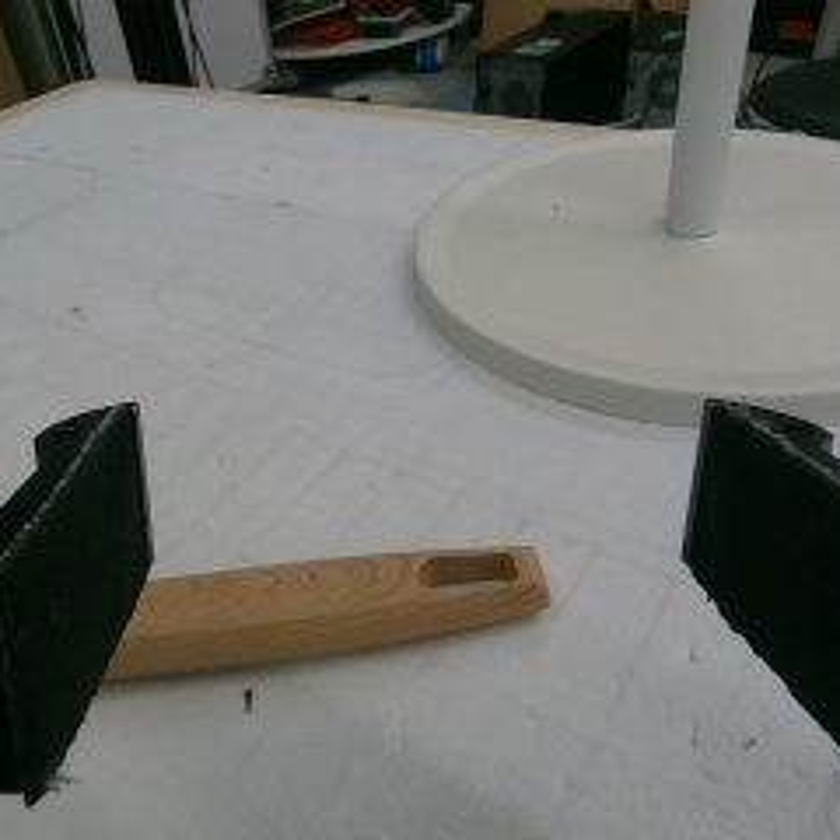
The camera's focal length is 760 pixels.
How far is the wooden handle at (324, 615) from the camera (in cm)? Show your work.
Actual span ≈ 2.1 cm
Endpoints: (318, 560), (329, 654)
Apparent span = √((329 - 318)² + (654 - 560)²) = 95 px
Depth = focal length × actual span / apparent span = 760 × 2.1 / 95 = 16.8 cm
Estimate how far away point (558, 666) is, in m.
0.165
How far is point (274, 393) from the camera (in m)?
0.258
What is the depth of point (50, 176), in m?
0.465
